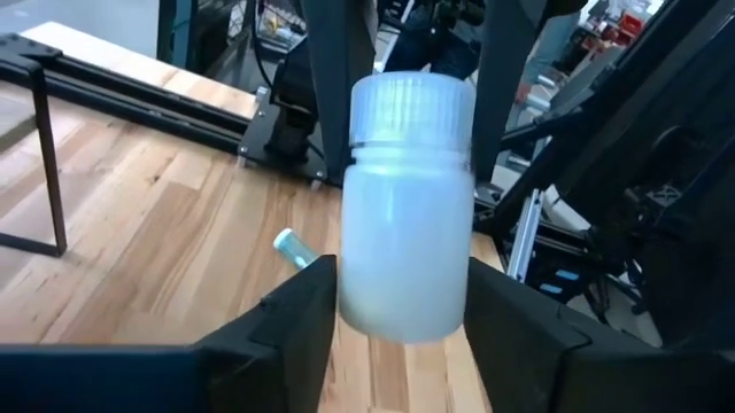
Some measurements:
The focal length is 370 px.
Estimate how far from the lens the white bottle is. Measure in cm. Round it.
9 cm.
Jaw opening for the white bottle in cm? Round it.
3 cm.
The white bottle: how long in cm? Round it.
6 cm.
